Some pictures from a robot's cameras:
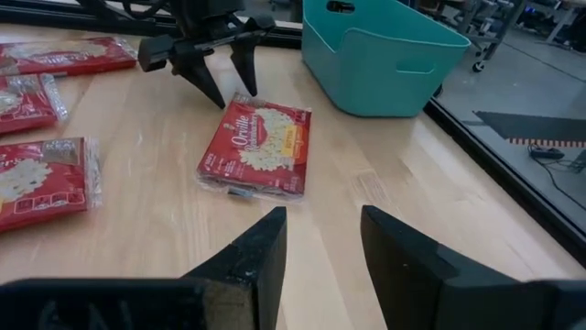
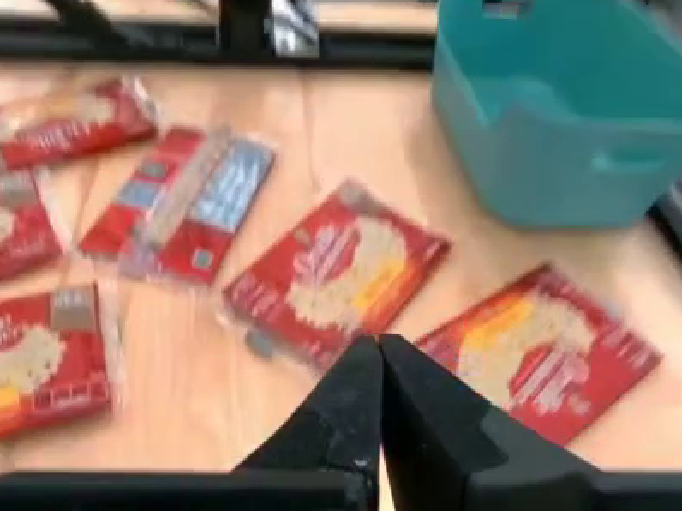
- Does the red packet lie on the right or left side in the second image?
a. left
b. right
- b
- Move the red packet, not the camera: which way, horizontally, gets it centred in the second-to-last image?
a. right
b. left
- a
